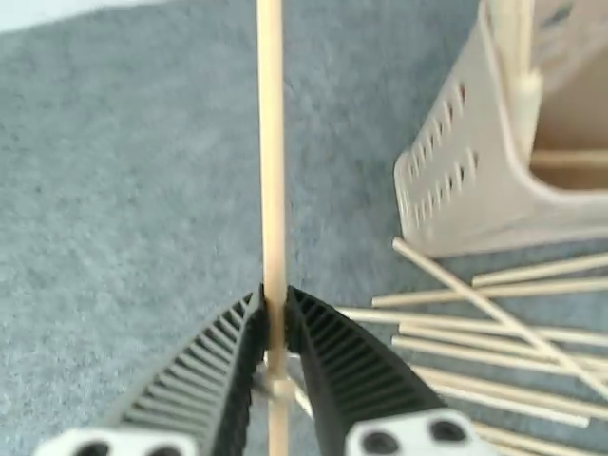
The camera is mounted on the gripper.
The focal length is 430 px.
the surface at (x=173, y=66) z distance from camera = 30.4 centimeters
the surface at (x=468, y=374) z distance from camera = 26.6 centimeters
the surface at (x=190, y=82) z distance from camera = 30.2 centimeters
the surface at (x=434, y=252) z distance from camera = 26.2 centimeters
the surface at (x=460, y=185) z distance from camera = 18.7 centimeters
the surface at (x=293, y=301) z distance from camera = 12.3 centimeters
